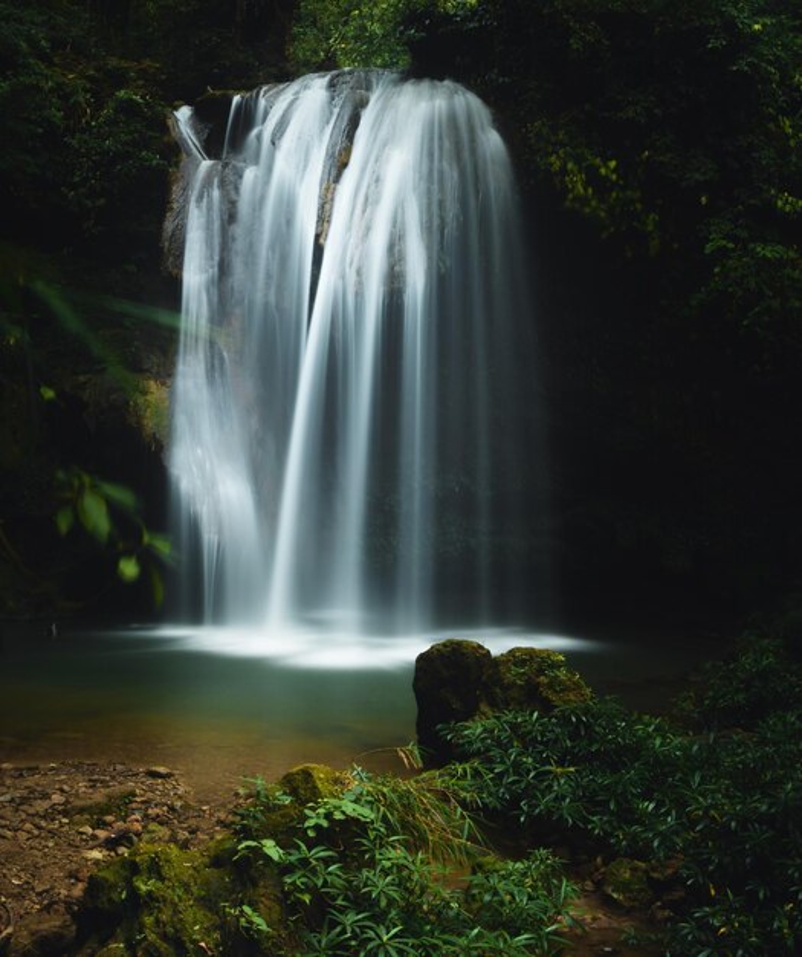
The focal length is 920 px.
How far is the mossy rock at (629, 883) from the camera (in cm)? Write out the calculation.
Endpoints: (601, 887), (651, 887)
Physical span ≈ 19.5 cm
Apparent span = 651 − 601 = 50 px
Depth = focal length × physical span / apparent span = 920 × 19.5 / 50 = 358.8 cm
